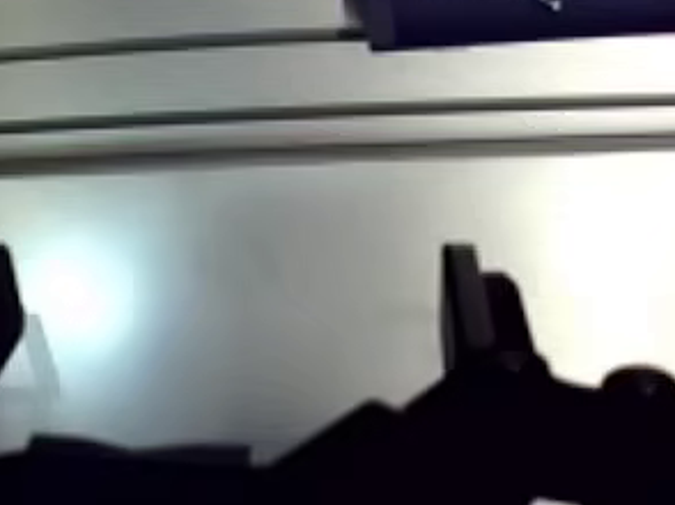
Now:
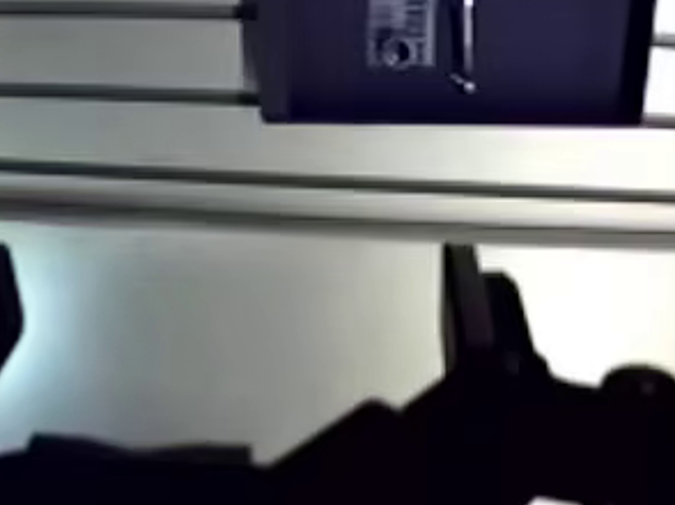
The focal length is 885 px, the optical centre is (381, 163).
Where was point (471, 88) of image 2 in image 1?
[558, 6]
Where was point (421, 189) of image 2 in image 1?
[515, 107]
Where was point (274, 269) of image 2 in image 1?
[383, 195]
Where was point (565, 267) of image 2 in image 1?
[653, 170]
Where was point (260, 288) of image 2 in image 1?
[370, 215]
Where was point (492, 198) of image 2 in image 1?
[578, 110]
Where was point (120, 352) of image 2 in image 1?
[236, 292]
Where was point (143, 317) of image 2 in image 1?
[258, 255]
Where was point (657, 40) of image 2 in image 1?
out of view
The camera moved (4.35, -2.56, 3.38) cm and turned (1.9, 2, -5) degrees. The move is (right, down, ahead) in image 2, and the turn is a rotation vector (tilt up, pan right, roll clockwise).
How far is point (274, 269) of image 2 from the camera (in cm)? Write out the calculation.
Match in image 1: (383, 195)
Lens distortion: small
Without the rotation = (383, 195) rotated by (-1.9, -2, 5) degrees = (348, 223)
Disparity in x = 348 - 274 = 74 px
Pixels from centre = 348 - 381 = -33 px
Depth = (focal length * move right - pixels from centre * move ahead) / disparity = (885 * 4.35 - (-33) * 3.38) / 74 = (3849.75 - (-111.54)) / 74 = 3961.29 / 74 = 53.5 cm
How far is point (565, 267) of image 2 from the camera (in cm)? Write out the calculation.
Match in image 1: (653, 170)
Lens distortion: too large to triangulate
Depth ~ 53.5 cm
